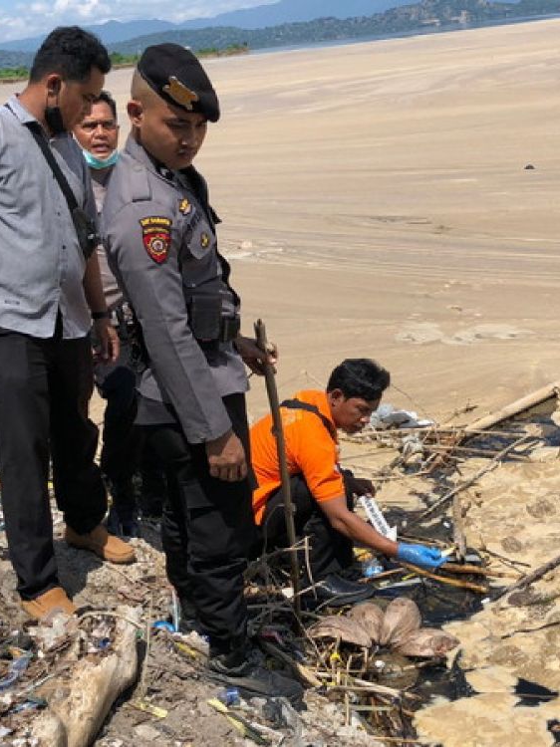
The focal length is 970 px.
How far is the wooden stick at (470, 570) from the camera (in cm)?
436.3
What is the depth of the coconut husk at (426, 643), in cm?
383.2
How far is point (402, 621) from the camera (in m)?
3.90
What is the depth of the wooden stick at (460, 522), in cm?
474.6
